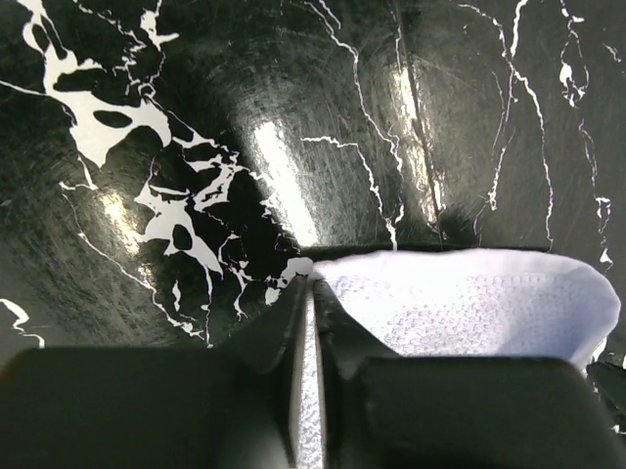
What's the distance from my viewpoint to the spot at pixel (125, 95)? 112mm.
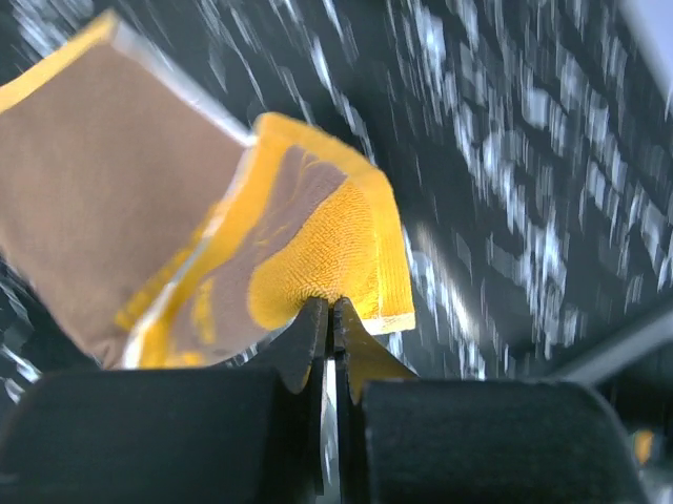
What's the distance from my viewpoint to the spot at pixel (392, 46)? 409mm.
